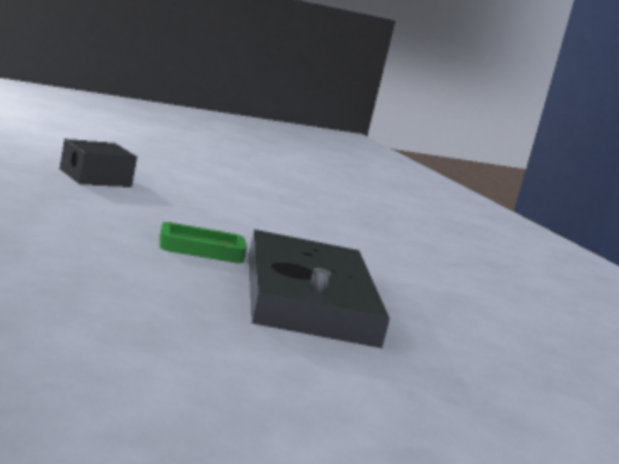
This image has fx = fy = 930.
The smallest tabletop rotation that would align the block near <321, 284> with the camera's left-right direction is 85°.
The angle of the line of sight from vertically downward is 76°.
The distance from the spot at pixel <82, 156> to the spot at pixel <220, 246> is 250 mm.
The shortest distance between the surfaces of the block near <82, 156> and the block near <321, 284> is 225 mm.
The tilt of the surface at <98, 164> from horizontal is 90°.
